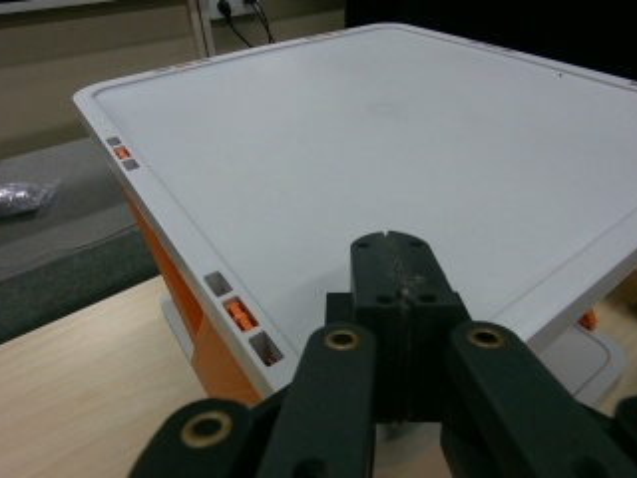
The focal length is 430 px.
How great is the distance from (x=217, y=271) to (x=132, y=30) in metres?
1.368

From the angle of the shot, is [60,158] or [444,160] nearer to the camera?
[444,160]

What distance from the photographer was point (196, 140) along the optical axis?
18.8 centimetres

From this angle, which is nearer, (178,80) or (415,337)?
(415,337)

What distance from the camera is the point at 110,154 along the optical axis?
7.14 inches

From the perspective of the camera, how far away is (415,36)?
0.974ft

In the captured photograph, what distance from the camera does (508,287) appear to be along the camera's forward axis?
94mm

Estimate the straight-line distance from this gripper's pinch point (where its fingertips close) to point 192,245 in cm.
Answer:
5.8

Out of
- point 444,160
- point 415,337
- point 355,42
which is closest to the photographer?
point 415,337

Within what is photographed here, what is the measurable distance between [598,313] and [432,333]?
1.016ft

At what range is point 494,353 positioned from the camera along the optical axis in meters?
0.063

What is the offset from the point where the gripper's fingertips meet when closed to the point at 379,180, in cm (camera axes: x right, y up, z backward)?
(0.4, 2.9, -4.3)

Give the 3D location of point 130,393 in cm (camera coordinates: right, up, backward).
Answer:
(-12.2, -10.0, -29.0)

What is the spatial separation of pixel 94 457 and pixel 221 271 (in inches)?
8.66

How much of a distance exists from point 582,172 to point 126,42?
1.375 m

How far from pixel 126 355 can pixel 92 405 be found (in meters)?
0.039

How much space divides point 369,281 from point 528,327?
3.3cm

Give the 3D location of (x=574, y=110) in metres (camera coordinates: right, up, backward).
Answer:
(0.118, 0.060, -0.190)

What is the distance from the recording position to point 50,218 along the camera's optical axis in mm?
1613

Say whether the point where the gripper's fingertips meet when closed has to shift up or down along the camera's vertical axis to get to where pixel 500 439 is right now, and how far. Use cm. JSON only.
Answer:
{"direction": "down", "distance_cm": 1.7}

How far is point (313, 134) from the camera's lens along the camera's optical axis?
187 millimetres

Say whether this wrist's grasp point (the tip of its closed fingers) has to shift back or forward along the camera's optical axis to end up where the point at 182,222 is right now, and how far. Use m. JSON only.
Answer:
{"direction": "forward", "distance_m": 0.025}

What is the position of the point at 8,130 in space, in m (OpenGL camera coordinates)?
(-0.832, 0.293, -1.226)

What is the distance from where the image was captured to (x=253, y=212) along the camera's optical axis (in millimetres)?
134

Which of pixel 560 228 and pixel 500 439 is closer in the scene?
pixel 500 439

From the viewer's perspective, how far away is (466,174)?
6.11 inches

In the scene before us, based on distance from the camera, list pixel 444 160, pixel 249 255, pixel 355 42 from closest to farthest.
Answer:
pixel 249 255 < pixel 444 160 < pixel 355 42
